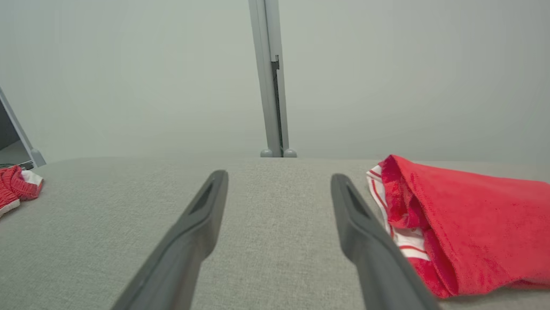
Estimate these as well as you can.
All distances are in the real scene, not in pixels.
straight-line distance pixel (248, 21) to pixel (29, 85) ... 82 centimeters
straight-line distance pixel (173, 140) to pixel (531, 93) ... 93 centimeters
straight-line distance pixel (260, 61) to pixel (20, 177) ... 53 centimeters
